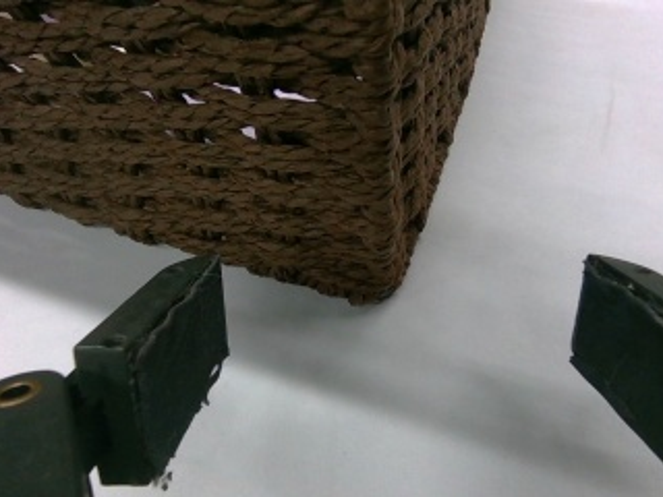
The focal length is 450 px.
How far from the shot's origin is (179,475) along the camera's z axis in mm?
108

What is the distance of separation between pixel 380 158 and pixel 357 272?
4.1cm

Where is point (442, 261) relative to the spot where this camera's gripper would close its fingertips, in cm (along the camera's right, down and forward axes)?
(2.0, -0.2, 3.2)

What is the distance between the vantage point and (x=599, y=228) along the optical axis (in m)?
0.15

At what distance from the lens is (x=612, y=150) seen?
0.17 metres

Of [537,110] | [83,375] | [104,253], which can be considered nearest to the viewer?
[83,375]

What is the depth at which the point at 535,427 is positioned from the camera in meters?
0.11

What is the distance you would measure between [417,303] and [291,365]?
0.04m

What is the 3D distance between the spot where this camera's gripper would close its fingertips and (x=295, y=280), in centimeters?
3.7

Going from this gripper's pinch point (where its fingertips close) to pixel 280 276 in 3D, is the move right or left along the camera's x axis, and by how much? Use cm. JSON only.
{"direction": "left", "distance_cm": 3.1}

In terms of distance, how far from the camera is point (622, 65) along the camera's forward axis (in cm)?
21.2

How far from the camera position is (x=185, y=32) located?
87 mm

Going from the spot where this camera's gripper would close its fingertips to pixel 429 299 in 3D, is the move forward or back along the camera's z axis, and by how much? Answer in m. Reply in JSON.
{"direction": "forward", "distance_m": 0.023}

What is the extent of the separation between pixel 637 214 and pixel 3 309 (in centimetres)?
21.0

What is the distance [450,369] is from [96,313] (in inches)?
4.15

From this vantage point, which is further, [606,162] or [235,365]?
[606,162]

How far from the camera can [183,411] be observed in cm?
7.5

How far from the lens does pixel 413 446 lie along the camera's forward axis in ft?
0.35

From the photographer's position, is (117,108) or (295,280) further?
(295,280)

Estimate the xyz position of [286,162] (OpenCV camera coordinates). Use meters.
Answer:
(-0.010, -0.020, 0.104)

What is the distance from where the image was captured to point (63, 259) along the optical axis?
15.5 centimetres

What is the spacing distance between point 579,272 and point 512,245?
0.02m

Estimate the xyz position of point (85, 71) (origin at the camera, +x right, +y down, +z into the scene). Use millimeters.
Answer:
(-57, -42, 109)

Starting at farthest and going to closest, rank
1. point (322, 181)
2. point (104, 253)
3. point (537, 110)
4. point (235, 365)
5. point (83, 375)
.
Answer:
point (537, 110)
point (104, 253)
point (235, 365)
point (322, 181)
point (83, 375)

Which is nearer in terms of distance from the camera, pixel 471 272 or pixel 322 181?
pixel 322 181

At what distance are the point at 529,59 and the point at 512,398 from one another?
0.18 metres

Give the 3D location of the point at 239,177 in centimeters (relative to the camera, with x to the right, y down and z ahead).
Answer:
(-2.4, -1.9, 11.9)
